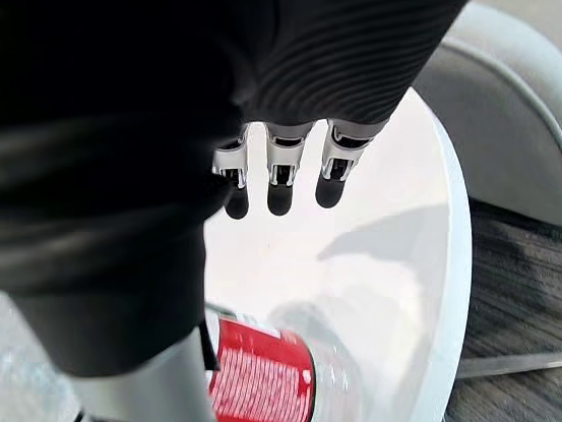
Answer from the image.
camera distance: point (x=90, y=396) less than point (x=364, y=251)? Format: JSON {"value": true}
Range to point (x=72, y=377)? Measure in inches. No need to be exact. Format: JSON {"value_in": 2}
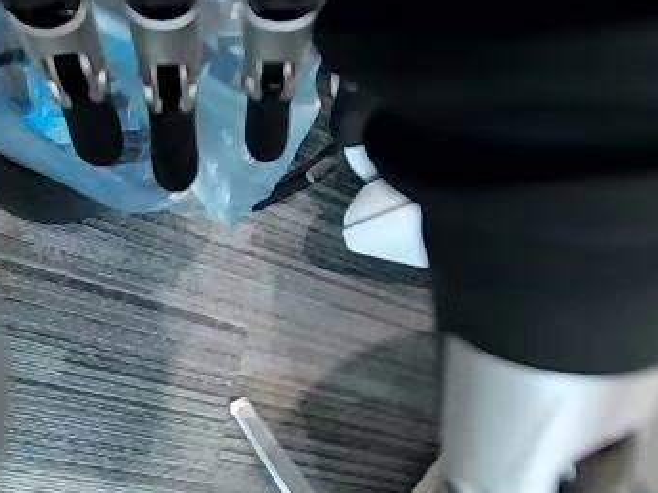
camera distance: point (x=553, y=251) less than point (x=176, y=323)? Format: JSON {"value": true}
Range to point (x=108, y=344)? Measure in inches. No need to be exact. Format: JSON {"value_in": 22}
